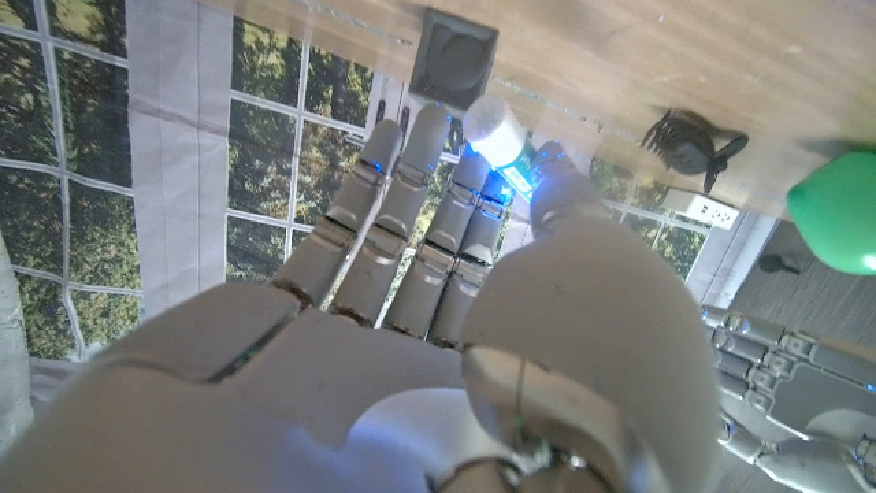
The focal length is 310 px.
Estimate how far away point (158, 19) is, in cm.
48.2
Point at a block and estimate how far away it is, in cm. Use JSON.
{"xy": [455, 59], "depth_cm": 22.0}
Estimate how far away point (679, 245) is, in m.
0.770
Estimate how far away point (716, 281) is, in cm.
78.6
